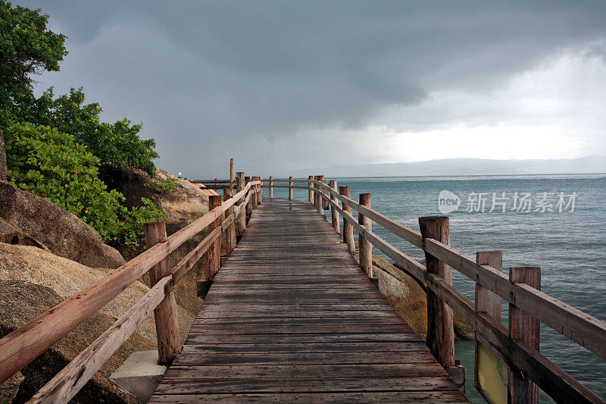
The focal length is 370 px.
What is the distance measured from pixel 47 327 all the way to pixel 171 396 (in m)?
1.32

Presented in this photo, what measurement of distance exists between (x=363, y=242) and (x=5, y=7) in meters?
13.8

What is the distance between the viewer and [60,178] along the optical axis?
845 cm

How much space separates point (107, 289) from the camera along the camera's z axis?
2.12 meters

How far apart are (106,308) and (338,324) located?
2.85m

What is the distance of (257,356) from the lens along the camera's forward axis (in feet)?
10.5

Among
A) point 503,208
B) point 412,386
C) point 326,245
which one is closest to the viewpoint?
point 412,386

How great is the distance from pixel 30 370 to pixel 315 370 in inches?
96.4

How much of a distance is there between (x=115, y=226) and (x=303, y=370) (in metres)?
7.97

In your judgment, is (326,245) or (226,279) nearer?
(226,279)

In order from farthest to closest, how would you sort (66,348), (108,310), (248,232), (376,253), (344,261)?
(376,253)
(248,232)
(344,261)
(108,310)
(66,348)

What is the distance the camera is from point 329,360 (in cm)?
312

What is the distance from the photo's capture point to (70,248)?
6852 millimetres

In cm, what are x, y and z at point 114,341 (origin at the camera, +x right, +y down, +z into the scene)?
(-112, 83, 220)

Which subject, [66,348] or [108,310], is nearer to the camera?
[66,348]

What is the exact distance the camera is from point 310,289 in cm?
511

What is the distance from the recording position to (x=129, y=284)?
2486mm

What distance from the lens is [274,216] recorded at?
13.6 m

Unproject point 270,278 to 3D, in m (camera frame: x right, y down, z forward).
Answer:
(-0.51, 1.18, 5.70)

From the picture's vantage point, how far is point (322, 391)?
267 centimetres

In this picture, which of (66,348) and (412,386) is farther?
(66,348)

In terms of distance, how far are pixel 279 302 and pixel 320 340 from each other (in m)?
1.20

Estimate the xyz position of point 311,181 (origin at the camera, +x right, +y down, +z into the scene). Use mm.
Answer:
(359, -842, 15234)
